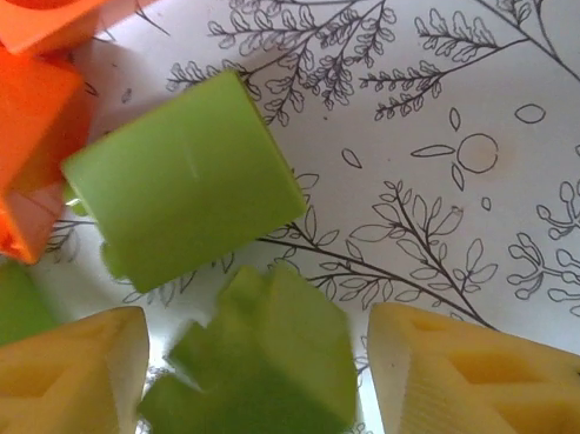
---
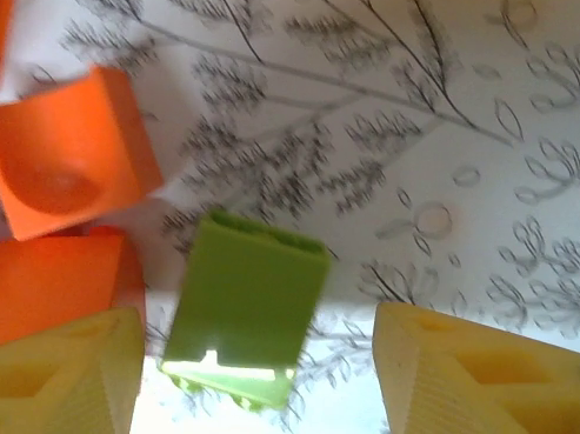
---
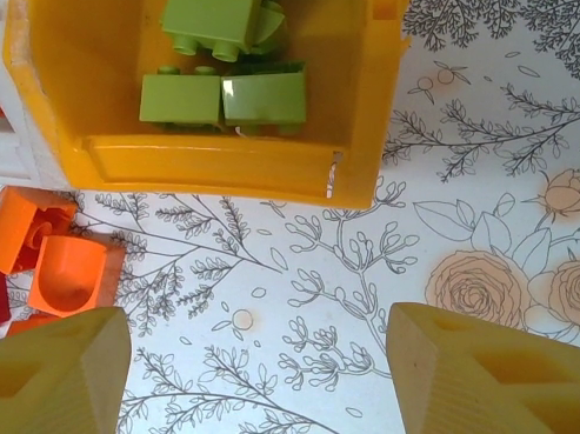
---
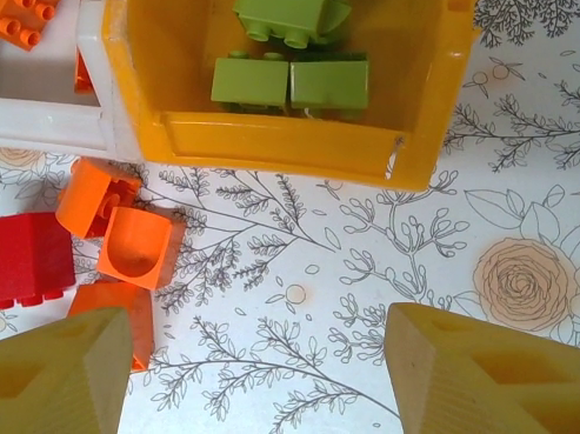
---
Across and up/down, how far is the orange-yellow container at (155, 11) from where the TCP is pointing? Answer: 0.038 m to the left / 0.046 m up
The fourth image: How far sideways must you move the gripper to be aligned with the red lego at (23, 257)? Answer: 0.106 m to the left
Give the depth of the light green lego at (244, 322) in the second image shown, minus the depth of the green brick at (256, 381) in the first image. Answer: 0.028 m
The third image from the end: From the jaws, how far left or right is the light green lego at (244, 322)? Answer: 0.003 m to the left
